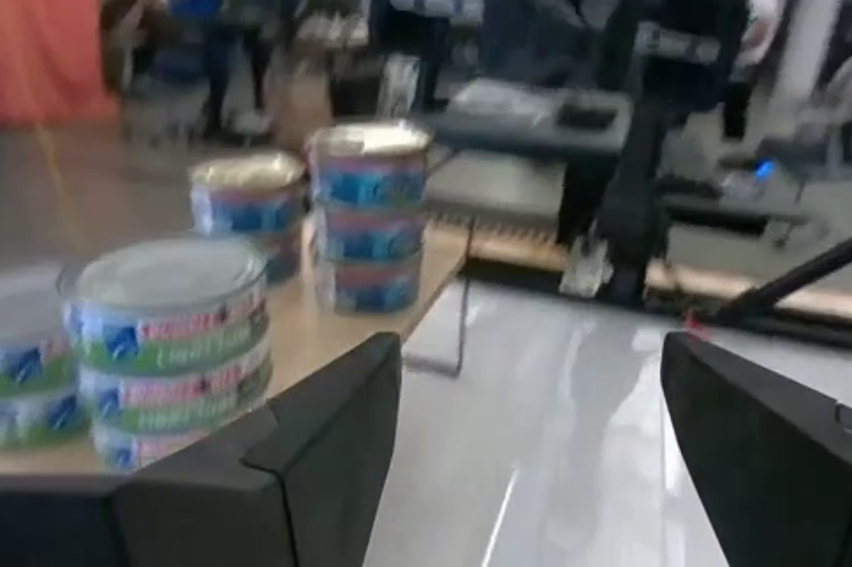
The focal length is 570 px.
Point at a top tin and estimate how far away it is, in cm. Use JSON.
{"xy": [393, 138], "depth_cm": 40.1}
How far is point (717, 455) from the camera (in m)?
0.086
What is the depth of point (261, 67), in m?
4.208
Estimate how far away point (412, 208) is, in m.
0.398
